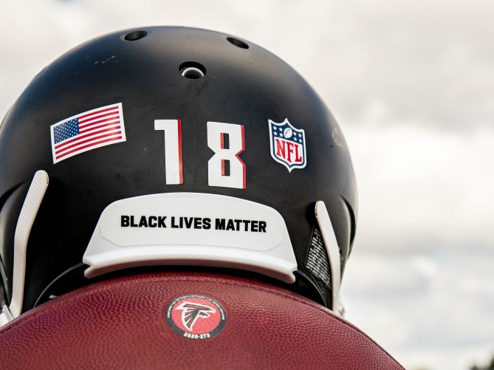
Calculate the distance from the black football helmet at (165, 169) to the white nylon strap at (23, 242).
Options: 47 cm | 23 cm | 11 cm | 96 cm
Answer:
11 cm
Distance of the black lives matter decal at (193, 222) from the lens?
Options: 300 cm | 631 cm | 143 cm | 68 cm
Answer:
68 cm
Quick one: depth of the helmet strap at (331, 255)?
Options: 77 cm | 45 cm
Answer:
77 cm
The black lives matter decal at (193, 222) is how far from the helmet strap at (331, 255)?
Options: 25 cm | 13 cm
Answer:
13 cm
